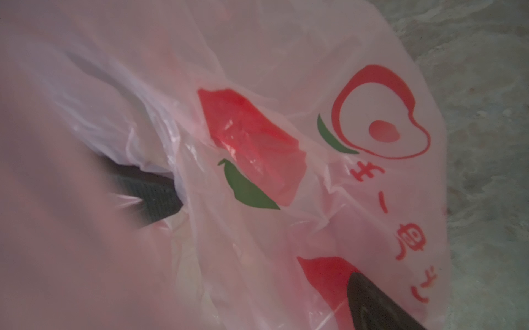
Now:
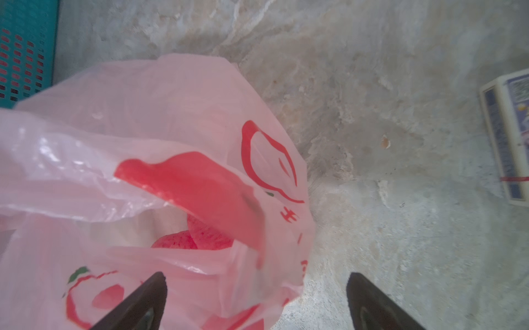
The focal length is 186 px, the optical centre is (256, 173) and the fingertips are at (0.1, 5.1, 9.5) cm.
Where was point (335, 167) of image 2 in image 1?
[513, 219]
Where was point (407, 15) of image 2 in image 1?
out of view
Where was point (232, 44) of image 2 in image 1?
[430, 22]
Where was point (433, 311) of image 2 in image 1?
out of view
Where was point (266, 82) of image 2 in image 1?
[459, 86]
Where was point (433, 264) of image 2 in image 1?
out of view
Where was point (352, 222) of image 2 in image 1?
[506, 287]
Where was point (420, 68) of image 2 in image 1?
out of view
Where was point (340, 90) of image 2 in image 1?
out of view
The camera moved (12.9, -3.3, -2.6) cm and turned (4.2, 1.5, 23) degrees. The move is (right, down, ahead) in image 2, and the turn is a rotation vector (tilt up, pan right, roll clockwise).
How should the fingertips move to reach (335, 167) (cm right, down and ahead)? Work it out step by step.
Same point in image 1: (513, 219)
Lens distortion: small
Without the rotation = (513, 219) rotated by (-4.2, -1.5, -23) degrees = (500, 131)
Parallax in x = 500 - 335 = 165 px
Pixels from centre = 500 - 256 = 244 px
Depth = (focal length * move right - pixels from centre * move ahead) / parallax = (186 * 12.9 - 244 * (-2.6)) / 165 = (2399.4 - (-634.4)) / 165 = 3033.8 / 165 = 18.4 cm
Right of the camera = (x - centre x) * depth / focal length = (335 - 256) * 18.4 / 186 = 7.8 cm
Down from the camera = (y - centre y) * depth / focal length = (167 - 173) * 18.4 / 186 = -0.6 cm
Offset = (right, down, depth) - fingertips = (7.8, -0.6, 18.4) - (0.1, 5.1, 9.5) = (7.7, -5.7, 8.9) cm
Between the fingers? no
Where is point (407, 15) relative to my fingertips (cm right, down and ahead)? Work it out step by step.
Same point in image 1: out of view, so can't triangulate
Estimated depth: about 16.8 cm
Right of the camera: about 13.7 cm
Down from the camera: about -13.4 cm
Offset = (right, down, depth) - fingertips = (13.7, -13.4, 16.8) - (0.1, 5.1, 9.5) = (13.6, -18.5, 7.3) cm
Between the fingers? no
